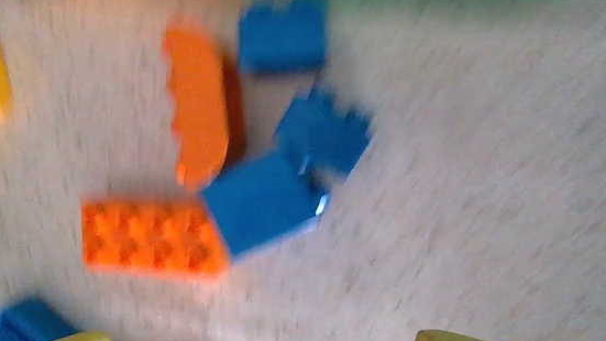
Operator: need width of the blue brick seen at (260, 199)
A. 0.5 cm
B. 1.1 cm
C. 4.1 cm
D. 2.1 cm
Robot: C
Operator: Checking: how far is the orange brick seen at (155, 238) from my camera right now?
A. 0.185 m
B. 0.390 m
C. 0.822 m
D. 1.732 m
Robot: A
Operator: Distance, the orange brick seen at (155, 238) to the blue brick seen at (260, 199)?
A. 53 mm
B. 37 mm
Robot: A
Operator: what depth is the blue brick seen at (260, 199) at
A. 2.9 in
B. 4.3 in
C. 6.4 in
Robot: C
